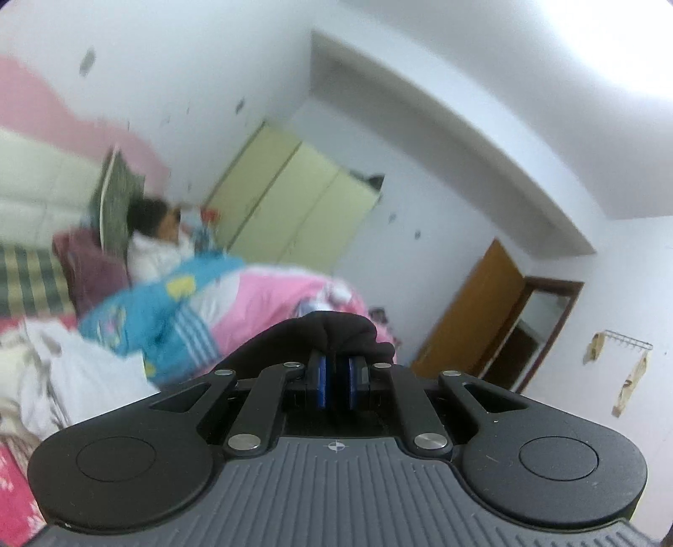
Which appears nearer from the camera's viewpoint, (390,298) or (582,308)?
(582,308)

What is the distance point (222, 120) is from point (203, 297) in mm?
1450

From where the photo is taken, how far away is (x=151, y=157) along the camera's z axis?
1.26 meters

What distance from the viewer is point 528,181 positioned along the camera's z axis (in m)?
1.80

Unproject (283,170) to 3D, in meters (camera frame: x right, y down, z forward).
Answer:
(-0.361, -0.861, 2.277)

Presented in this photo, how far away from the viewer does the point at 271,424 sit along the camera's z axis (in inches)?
2.73

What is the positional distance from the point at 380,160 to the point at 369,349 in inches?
109.46

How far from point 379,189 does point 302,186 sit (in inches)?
23.36

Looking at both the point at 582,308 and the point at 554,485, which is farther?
the point at 582,308

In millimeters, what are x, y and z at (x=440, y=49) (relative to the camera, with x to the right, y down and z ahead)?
(750, -1620, 1650)

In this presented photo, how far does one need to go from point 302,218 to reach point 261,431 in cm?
231.5

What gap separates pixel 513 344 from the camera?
8.492 ft

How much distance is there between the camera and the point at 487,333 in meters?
2.60

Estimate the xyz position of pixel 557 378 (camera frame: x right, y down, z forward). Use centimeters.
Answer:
(156.2, 64.7, 172.1)

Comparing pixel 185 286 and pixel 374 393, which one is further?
pixel 185 286

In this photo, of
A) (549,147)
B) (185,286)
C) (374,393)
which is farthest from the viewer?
(549,147)

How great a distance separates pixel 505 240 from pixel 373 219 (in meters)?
1.27

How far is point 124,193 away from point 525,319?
3.12 meters

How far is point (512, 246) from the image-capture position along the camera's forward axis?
262.0 centimetres

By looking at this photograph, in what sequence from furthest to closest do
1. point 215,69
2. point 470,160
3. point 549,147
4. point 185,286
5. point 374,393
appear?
point 470,160, point 549,147, point 215,69, point 185,286, point 374,393

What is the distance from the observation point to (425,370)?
2.54m

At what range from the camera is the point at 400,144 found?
2.62 meters

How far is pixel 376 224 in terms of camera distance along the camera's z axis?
2.69 meters
